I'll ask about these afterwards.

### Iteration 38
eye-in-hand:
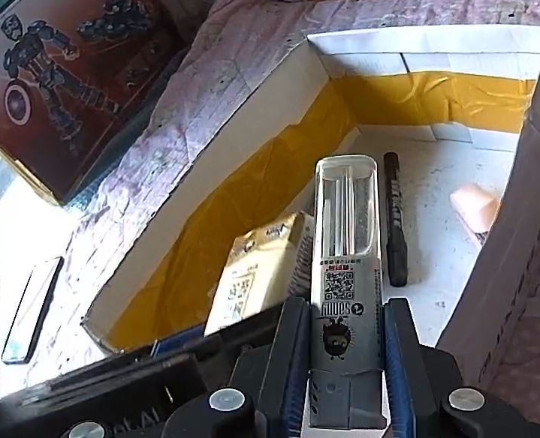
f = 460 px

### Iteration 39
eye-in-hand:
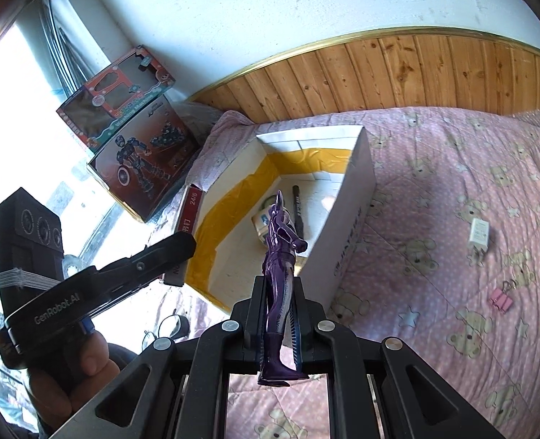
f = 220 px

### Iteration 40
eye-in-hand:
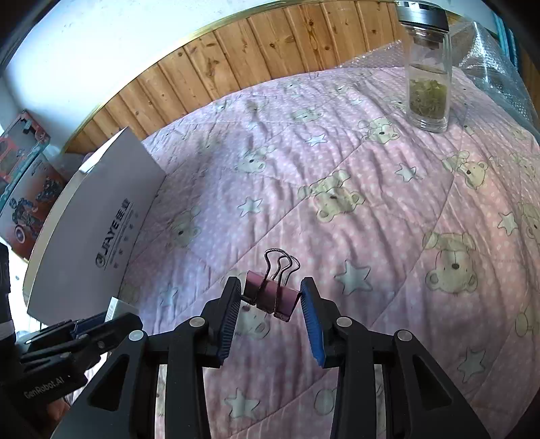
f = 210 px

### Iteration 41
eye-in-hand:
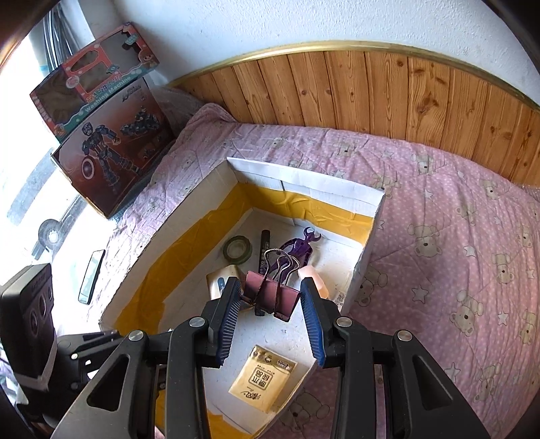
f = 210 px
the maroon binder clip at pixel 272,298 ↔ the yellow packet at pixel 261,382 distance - 0.154 m
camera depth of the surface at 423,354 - 0.050 m
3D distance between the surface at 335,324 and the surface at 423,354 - 0.040 m
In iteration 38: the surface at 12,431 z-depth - 0.086 m
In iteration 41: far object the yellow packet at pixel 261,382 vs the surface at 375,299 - the surface at 375,299
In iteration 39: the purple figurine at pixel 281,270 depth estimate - 0.107 m
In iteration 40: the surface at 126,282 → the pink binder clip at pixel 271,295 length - 0.220 m
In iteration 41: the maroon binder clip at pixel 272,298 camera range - 0.112 m
